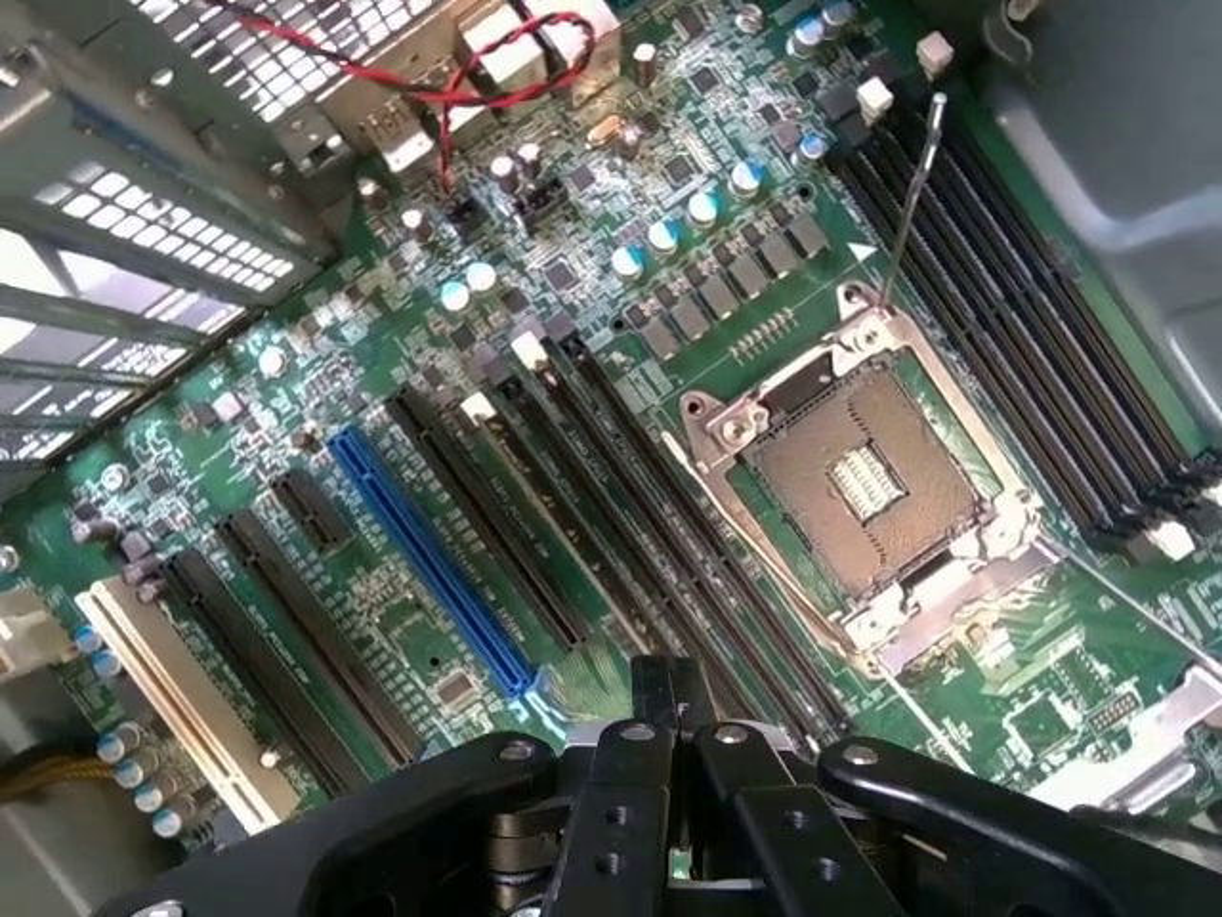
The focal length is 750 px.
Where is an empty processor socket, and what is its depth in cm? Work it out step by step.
Pixel: (863, 478)
Edge pixels: (810, 403), (923, 562)
Size in the image = √((923 - 810)² + (562 - 403)²) = 195 px
True size ≈ 5.8 cm
Distance from the camera = focal length · true size / size in the image = 750 · 5.8 / 195 = 22.3 cm
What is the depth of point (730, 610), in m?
0.222
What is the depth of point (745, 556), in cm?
22.3
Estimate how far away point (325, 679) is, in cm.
21.9
